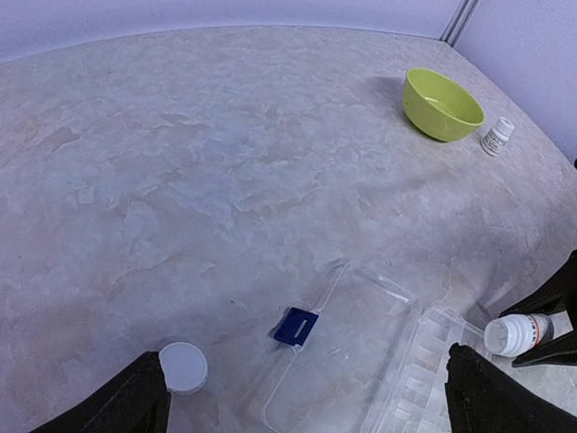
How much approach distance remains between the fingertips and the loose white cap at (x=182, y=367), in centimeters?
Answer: About 4.4 centimeters
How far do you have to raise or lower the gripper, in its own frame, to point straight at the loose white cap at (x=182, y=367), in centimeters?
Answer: 6.4 centimeters down
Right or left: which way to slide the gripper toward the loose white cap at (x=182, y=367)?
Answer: Left
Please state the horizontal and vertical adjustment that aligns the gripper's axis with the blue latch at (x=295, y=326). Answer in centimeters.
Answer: 0.5 centimeters left and 7.0 centimeters down
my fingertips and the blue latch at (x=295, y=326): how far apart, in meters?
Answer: About 0.111 meters
